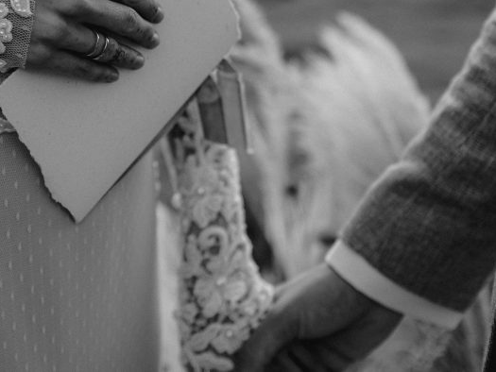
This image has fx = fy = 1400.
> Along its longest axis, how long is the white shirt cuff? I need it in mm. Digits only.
93
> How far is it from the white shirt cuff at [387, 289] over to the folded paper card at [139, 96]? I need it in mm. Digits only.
224
